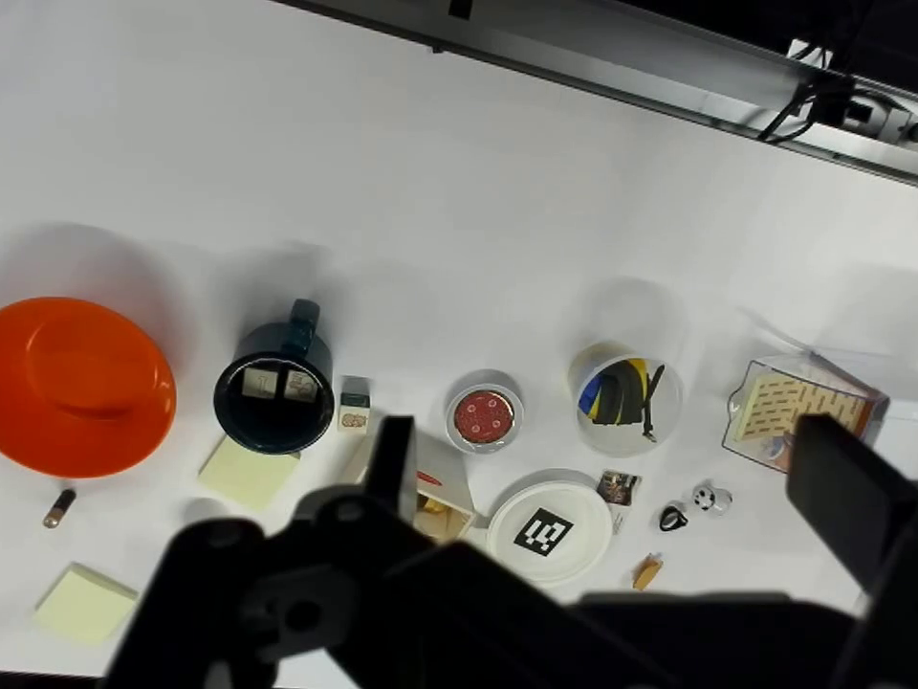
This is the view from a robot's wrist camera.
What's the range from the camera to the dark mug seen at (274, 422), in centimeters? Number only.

66.4

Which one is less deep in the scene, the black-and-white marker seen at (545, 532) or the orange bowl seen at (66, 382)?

orange bowl

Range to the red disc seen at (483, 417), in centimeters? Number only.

75.7

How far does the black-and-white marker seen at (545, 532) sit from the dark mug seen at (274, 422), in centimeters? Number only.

35.7

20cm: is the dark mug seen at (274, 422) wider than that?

No.

